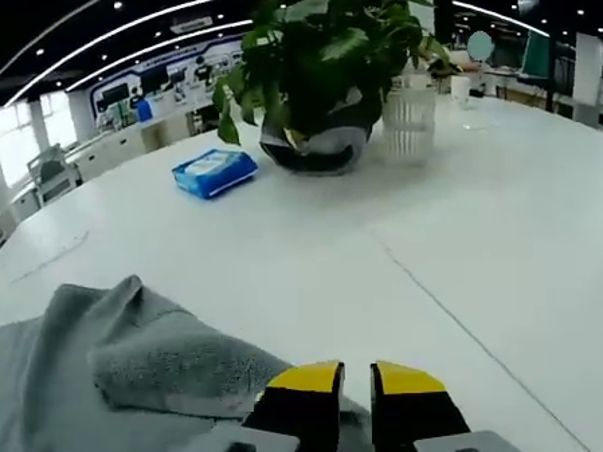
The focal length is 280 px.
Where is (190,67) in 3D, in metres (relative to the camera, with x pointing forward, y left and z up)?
(4.845, 2.417, 3.178)

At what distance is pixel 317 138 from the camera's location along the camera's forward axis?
380 mm

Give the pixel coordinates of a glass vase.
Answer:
(408, 121)

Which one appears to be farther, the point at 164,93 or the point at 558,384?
the point at 164,93

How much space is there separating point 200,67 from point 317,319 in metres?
6.167

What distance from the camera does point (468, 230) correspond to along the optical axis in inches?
10.03

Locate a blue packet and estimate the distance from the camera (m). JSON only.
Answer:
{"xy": [215, 172], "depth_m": 0.434}

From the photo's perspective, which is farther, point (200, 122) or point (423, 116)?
point (200, 122)

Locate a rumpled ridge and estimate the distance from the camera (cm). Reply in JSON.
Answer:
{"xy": [179, 369], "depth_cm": 17.1}

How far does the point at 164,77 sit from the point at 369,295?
5.929 m

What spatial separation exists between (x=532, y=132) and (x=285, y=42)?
0.637 metres

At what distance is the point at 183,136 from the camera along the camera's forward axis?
3.768 m

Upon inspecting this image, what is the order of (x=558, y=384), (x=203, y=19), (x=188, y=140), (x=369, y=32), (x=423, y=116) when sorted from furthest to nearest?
(x=203, y=19), (x=188, y=140), (x=423, y=116), (x=369, y=32), (x=558, y=384)

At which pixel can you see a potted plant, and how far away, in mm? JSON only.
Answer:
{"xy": [320, 59], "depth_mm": 294}

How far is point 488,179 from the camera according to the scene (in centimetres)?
33.6

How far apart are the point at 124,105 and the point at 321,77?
19.118 feet

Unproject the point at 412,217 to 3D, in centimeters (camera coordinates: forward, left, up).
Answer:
(29.2, -12.1, 0.9)

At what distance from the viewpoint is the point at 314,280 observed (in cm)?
24.2

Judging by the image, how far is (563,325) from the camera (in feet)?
0.439

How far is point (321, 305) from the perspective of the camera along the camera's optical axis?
21.7 cm

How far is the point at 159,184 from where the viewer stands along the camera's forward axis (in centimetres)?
57.2
